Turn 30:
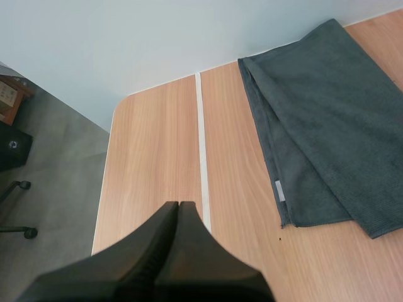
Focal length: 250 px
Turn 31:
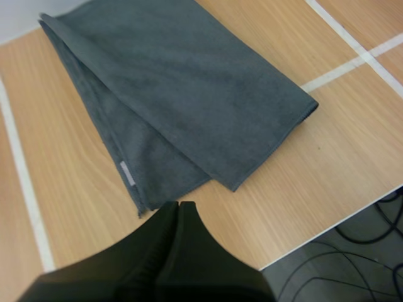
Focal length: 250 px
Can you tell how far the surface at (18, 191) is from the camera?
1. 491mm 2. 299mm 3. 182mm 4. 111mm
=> 2.
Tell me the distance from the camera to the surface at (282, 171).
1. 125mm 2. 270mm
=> 2.
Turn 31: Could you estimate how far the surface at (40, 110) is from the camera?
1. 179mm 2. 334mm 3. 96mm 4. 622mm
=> 2.
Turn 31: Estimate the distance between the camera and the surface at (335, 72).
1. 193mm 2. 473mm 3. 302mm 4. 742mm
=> 3.
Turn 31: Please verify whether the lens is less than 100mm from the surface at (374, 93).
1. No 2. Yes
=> 1.
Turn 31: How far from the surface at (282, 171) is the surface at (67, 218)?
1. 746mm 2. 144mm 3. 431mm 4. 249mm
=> 4.
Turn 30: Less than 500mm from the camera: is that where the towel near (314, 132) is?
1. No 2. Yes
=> 2.
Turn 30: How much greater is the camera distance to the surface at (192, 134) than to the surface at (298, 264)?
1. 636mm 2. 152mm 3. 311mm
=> 2.
